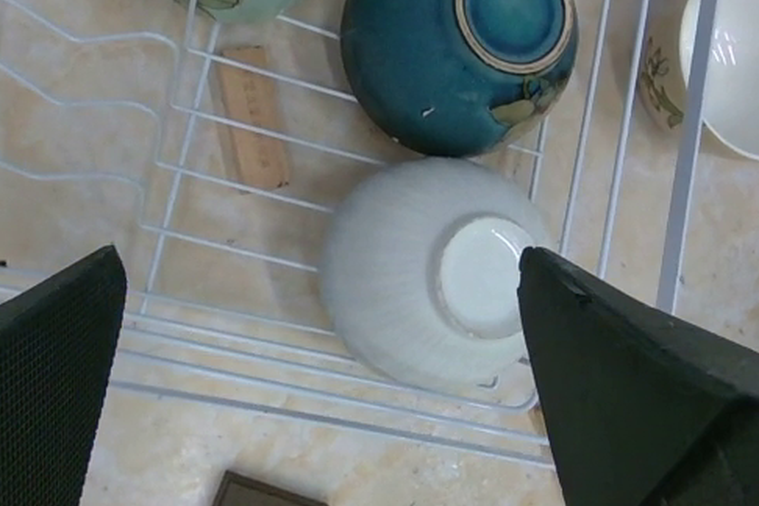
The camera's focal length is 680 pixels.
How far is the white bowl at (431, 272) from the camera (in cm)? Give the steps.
Actual span ≈ 10.6 cm
Edge pixels: (407, 384), (453, 159)
Span in pixels = √((453 − 407)² + (384 − 159)²) = 230 px
Depth = focal length × actual span ÷ span in pixels = 680 × 10.6 ÷ 230 = 31.3 cm
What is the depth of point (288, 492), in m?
0.349
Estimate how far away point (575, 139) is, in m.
0.414
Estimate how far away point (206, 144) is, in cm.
35.5
